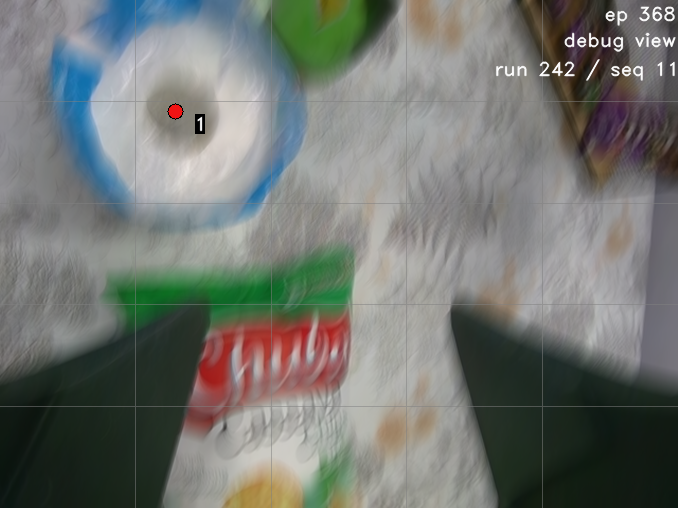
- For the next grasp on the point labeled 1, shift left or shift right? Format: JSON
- {"estimate": "left"}
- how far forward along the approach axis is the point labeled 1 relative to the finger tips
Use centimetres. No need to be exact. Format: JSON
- {"estimate_cm": 9}
